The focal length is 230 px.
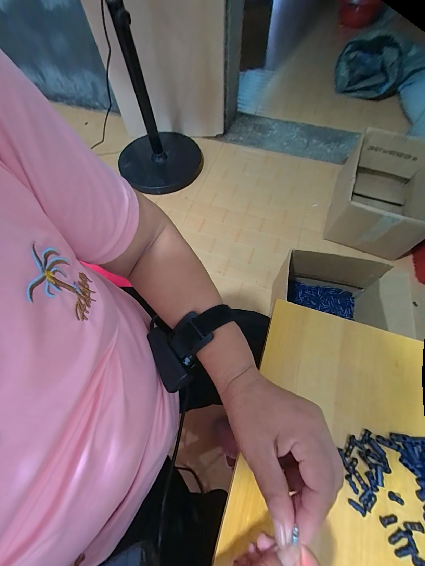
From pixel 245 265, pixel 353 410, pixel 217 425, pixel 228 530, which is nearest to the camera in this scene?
pixel 228 530

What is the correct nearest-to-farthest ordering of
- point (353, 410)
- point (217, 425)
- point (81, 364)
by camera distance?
point (81, 364), point (353, 410), point (217, 425)

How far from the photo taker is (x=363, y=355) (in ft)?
0.957

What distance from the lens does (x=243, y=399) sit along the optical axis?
20.4 centimetres

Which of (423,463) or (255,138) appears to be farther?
(255,138)

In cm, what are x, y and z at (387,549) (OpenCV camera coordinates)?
(16.8, 25.6, 22.2)

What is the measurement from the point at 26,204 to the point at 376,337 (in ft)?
1.248

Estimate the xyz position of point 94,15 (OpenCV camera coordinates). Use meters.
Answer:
(-0.402, -0.910, 0.785)

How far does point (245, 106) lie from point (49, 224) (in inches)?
66.13

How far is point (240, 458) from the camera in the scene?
25.8cm

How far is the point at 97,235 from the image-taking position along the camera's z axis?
19.7 cm

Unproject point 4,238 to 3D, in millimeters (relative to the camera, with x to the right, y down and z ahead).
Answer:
(-114, -25, 127)

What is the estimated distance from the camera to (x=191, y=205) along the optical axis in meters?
1.032

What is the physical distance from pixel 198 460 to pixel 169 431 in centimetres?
50.9

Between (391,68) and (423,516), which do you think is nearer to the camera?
(423,516)

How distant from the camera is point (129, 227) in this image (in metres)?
0.215

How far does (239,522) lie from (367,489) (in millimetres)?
137

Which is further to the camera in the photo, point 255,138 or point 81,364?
point 255,138

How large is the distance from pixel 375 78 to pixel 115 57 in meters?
1.239

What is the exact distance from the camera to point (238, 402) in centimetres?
20.5

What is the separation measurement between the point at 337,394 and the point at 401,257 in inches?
33.53

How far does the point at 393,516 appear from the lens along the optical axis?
23.1 centimetres

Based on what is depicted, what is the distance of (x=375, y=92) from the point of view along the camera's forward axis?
3.993 ft
